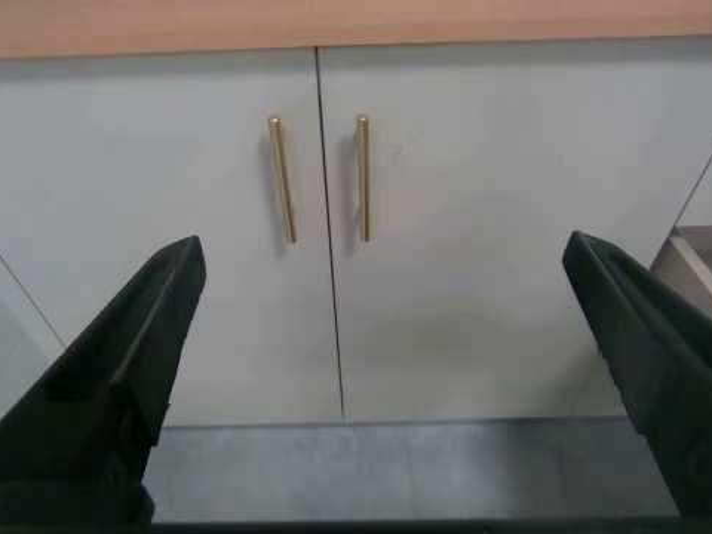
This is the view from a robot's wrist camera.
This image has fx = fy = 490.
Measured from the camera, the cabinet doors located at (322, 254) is 56.8 cm away.
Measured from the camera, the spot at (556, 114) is 45.7 cm away.
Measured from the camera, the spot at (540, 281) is 62.1 cm away.
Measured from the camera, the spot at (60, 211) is 50.1 cm away.
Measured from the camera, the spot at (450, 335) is 69.1 cm away.
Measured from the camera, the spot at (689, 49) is 41.8 cm away.
